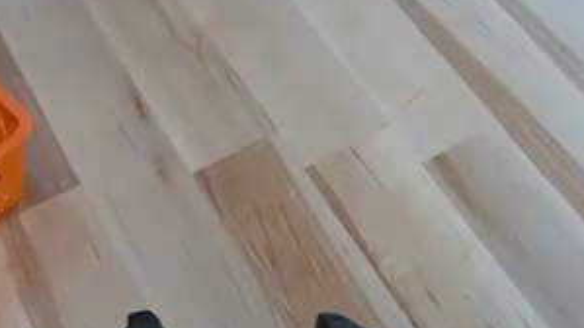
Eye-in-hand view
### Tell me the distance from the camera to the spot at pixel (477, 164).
Roughly 29.4 cm

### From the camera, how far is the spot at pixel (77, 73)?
Roughly 29.1 cm

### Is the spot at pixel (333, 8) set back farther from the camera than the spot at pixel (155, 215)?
Yep

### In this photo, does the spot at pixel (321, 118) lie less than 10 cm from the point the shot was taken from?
Nope

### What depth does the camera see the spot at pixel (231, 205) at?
Roughly 26.9 cm

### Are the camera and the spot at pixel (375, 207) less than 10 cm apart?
Nope

